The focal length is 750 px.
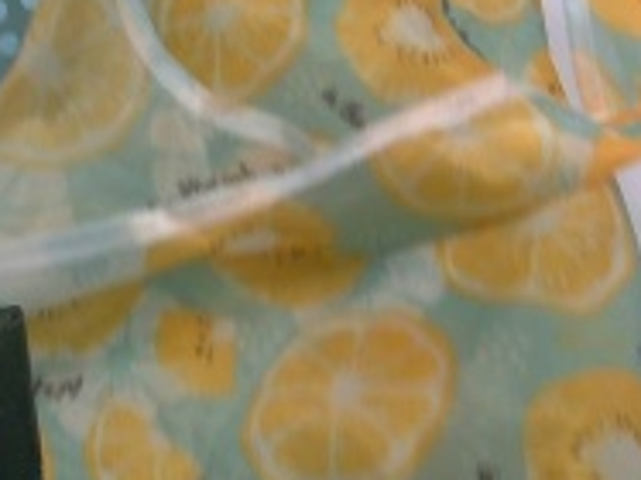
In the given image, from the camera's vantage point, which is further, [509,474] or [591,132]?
[591,132]

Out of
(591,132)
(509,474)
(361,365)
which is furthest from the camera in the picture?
(591,132)

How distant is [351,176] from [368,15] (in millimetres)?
57

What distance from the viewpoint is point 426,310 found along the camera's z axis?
17.0 centimetres

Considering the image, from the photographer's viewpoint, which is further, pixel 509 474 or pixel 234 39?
pixel 234 39

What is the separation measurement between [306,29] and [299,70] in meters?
0.013

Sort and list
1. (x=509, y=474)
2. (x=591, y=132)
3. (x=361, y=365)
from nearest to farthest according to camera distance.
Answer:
1. (x=509, y=474)
2. (x=361, y=365)
3. (x=591, y=132)

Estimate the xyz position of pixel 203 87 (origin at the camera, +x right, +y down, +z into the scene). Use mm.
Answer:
(-31, -41, 205)

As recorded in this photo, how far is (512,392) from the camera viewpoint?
150 millimetres

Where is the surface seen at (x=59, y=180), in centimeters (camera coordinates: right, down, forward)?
(-6.8, -1.6, 19.9)

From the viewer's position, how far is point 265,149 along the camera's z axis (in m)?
0.193

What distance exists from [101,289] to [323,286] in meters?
0.055

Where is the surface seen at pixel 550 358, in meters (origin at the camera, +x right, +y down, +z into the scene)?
(0.048, 0.025, 0.153)

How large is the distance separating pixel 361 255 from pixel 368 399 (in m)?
0.038

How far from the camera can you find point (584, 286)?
0.162 meters

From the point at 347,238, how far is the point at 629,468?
0.081 m

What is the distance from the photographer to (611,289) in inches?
6.37

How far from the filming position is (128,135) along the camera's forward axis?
20.2 centimetres

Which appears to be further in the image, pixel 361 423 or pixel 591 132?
pixel 591 132

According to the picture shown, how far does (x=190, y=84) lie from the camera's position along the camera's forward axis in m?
0.206

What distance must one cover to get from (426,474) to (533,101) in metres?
0.098

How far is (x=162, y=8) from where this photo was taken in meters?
0.214

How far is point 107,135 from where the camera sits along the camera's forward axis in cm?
20.3
